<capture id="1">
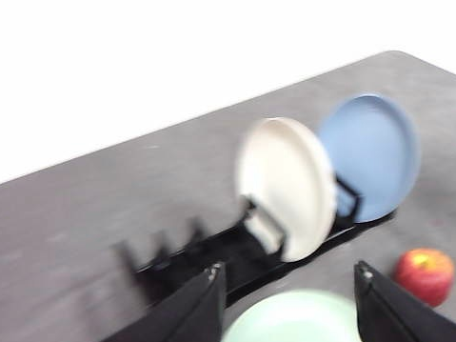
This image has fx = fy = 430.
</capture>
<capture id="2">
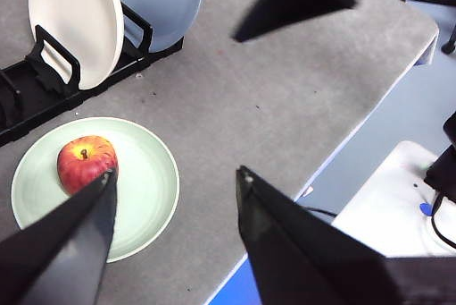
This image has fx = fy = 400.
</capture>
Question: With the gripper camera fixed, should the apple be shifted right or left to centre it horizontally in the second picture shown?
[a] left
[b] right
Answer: b

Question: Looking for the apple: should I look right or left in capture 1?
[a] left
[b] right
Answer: b

